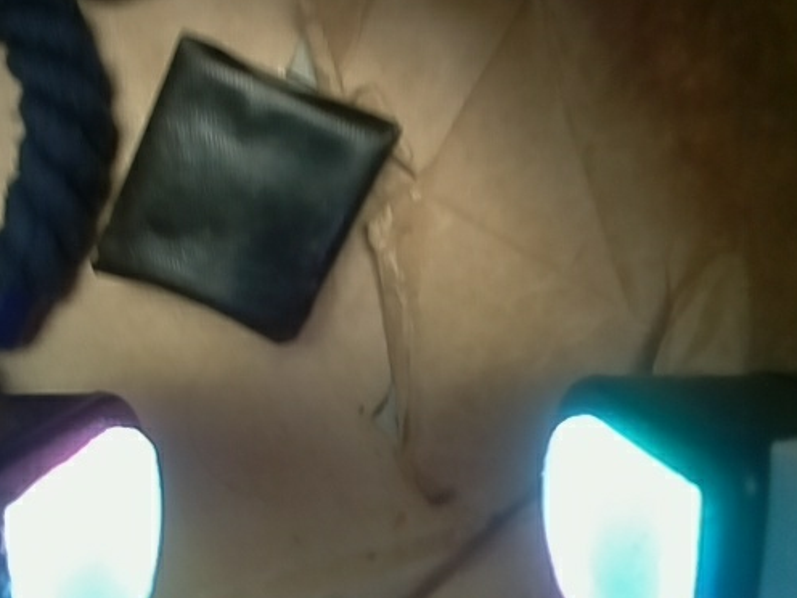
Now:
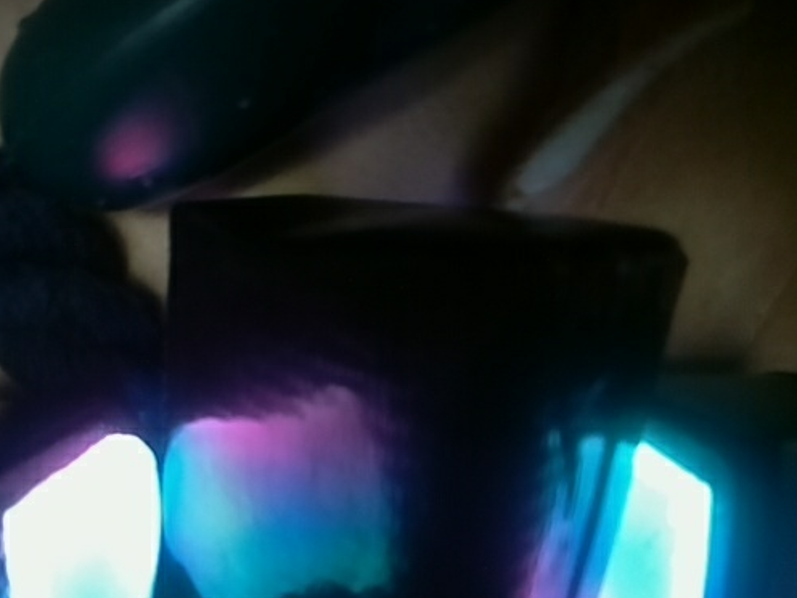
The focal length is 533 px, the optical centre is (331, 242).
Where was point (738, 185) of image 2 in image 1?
[445, 15]
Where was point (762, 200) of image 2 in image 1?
[461, 24]
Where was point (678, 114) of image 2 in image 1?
out of view
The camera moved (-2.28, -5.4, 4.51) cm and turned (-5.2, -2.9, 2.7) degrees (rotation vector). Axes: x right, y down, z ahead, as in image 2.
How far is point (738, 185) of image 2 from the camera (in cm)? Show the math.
In image 1: (445, 15)
Lens distortion: too large to triangulate
Estimated depth ~ 6.3 cm
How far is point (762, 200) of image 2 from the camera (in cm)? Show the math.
In image 1: (461, 24)
Lens distortion: too large to triangulate
Estimated depth ~ 6.3 cm
